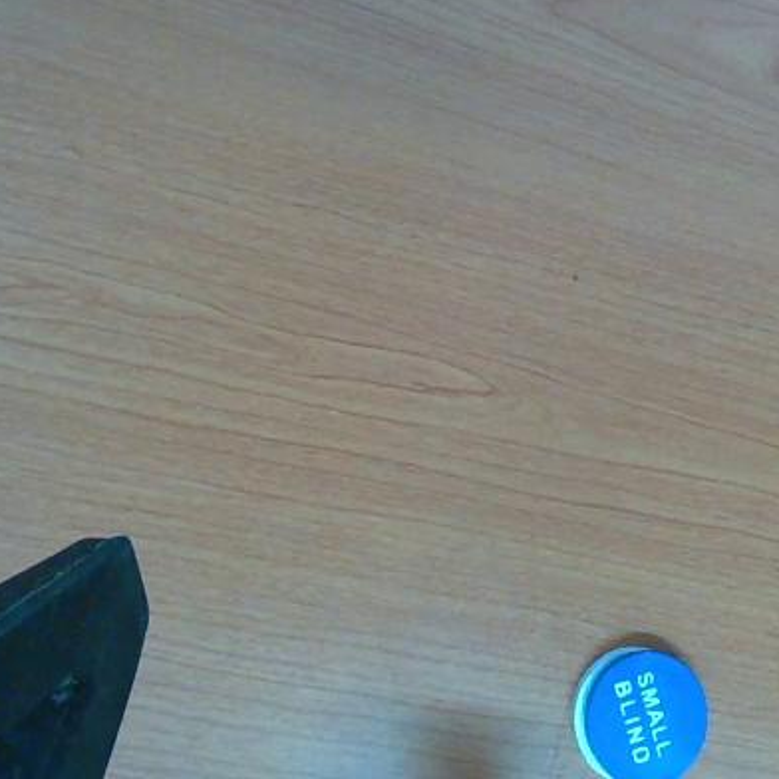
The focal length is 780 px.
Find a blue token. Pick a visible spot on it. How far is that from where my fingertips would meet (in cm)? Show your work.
Where the fingertips would meet: at (496, 585), depth ≈ 9.5 cm
Blue token: at (642, 710), depth ≈ 28.0 cm
Ahead = object depth − fingertip depth = 28.0 − 9.5 = 18.5 cm
Right of the fingertips ≈ 5.4 cm
Down from the fingertips ≈ 11.2 cm
Total distance = √(ahead² + right² + down²) = √(18.5² + 5.4² + 11.2²) = 22.3 cm
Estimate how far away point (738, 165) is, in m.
0.34
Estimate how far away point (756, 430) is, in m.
0.32
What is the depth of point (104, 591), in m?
0.09
